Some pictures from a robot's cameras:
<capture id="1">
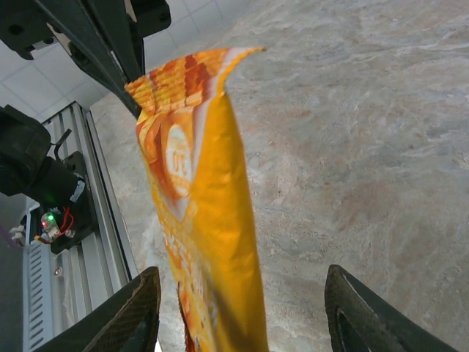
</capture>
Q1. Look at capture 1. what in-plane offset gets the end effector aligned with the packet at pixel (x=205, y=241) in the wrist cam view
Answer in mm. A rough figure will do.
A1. I'd say 10 mm to the left and 23 mm up.

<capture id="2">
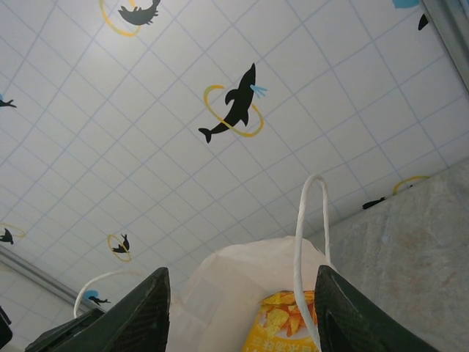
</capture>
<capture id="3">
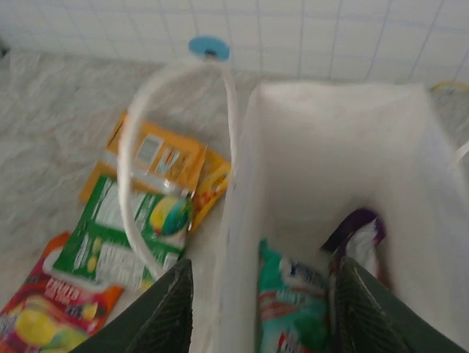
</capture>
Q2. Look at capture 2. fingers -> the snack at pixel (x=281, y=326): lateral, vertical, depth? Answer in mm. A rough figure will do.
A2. It's 44 mm to the right, 209 mm down and 137 mm forward.

